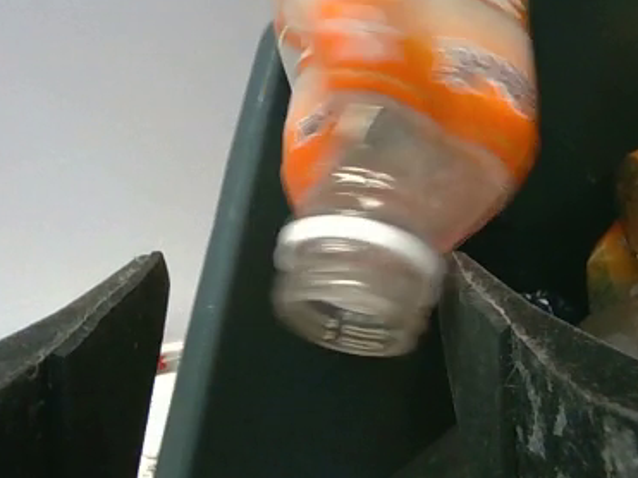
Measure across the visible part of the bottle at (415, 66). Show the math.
Real span ≈ 6.4 cm
Edge pixels: (288, 70), (532, 64)
Span in pixels = √((532 - 288)² + (70 - 64)²) = 244 px
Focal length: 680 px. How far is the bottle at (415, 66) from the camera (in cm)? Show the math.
Depth = focal length · real span / span in pixels = 680 · 6.4 / 244 = 17.8 cm
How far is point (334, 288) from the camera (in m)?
0.141
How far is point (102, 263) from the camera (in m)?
0.520
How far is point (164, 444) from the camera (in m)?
0.155
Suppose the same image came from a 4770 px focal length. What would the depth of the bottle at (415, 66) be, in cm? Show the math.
Depth = focal length · real span / span in pixels = 4770 · 6.4 / 244 = 125.1 cm
